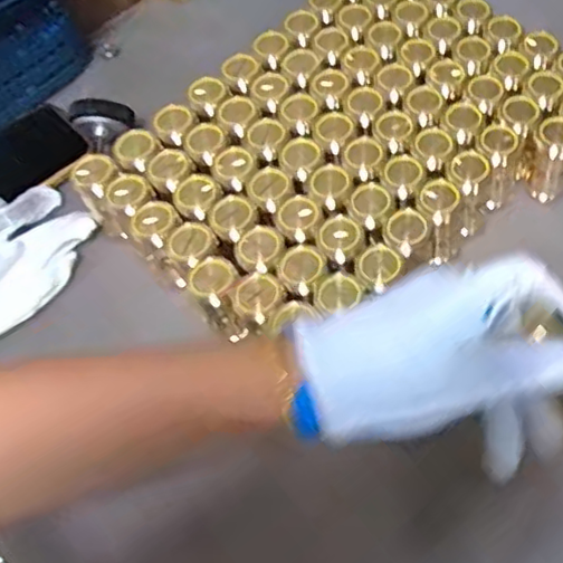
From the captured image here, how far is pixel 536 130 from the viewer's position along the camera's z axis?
1.506 feet

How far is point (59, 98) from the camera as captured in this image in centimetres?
62.6

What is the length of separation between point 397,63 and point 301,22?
91 millimetres

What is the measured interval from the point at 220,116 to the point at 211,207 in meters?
0.081

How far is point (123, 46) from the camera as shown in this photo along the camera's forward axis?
650 mm

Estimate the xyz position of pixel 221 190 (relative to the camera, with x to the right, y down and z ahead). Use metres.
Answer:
(-0.036, -0.061, 0.477)

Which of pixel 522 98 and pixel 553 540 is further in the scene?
pixel 522 98

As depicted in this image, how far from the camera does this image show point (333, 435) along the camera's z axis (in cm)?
28.4

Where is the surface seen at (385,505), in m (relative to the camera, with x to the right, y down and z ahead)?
(0.063, 0.130, 0.402)

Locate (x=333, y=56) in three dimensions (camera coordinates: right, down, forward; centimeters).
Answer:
(4.2, -17.2, 52.7)

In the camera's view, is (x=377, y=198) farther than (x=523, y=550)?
Yes

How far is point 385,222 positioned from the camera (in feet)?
1.437

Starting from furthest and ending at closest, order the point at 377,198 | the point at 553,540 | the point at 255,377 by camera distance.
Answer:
1. the point at 377,198
2. the point at 553,540
3. the point at 255,377

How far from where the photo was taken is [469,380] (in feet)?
0.889

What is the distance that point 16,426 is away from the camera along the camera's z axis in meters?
0.326

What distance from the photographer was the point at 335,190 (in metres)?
0.462

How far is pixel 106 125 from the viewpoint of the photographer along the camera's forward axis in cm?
56.2

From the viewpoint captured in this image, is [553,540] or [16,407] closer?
[16,407]

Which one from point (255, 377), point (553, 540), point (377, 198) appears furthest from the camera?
point (377, 198)

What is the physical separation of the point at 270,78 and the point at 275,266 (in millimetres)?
156

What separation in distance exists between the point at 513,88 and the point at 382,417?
12.36 inches

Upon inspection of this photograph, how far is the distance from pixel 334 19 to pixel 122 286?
259 mm

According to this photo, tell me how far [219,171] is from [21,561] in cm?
25.4
